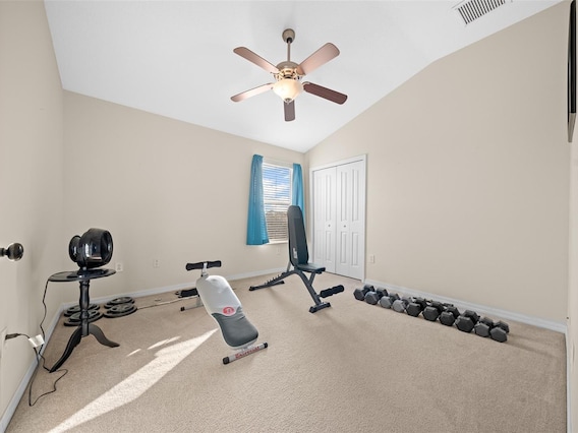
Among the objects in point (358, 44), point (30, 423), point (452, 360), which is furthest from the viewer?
point (358, 44)

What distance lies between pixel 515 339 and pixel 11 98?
4099 millimetres

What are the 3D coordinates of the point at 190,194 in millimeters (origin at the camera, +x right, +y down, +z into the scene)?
(-1466, -325, 3718)

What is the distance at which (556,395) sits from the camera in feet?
4.84

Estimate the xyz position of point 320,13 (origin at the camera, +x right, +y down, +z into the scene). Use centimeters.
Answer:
(30, -193, 235)

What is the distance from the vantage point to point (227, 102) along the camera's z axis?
3369 millimetres

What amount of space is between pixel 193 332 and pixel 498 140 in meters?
3.68

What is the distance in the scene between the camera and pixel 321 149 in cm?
479

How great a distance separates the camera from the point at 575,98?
3.94ft

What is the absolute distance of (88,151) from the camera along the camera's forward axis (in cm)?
296

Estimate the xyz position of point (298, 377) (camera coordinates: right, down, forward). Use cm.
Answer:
(7, 109, 166)

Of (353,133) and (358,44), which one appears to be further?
(353,133)

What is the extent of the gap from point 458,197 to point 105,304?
439 cm

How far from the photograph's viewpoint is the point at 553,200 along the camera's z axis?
231 centimetres

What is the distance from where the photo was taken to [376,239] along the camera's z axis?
3784 mm

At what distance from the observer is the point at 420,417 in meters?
1.34

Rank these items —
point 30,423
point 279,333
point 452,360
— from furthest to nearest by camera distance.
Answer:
1. point 279,333
2. point 452,360
3. point 30,423

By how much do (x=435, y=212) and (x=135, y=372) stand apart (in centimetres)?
342

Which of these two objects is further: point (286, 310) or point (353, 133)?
point (353, 133)

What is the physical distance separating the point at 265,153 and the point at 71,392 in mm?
3891

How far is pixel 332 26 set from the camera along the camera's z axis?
2476 mm

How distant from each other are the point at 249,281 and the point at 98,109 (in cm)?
311

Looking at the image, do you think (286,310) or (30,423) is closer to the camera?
(30,423)
